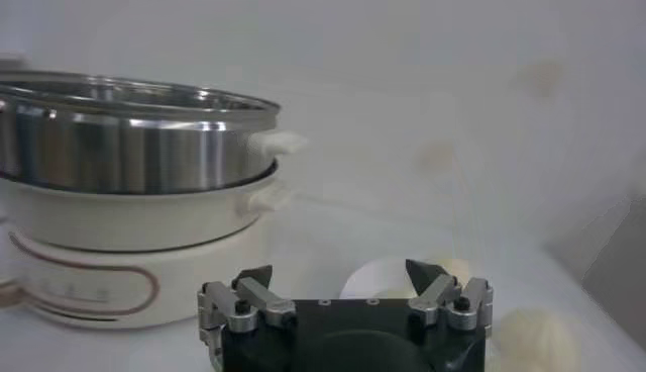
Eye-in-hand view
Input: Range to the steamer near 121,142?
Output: Approximately 10.0in
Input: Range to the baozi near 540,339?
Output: Approximately 14.6in
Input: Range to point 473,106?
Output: Approximately 25.3in
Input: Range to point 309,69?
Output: Approximately 27.3in
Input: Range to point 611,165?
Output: Approximately 24.5in
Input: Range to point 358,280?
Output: Approximately 17.4in
